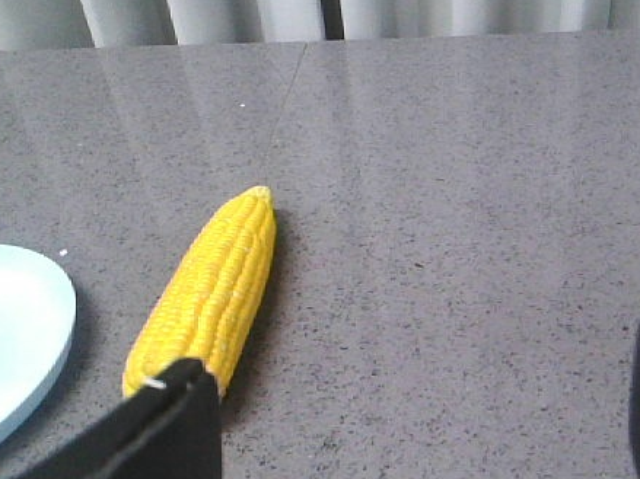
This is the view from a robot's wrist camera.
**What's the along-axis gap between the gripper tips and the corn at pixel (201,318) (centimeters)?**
Approx. 20.7 cm

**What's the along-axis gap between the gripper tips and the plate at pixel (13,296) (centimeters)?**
Approx. 27.5 cm

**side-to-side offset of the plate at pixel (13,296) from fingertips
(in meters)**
Left: 0.238 m

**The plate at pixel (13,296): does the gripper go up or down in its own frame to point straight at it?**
Down

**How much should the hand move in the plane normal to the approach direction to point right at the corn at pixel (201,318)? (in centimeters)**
Left: 10.7 cm, then down: 10.0 cm

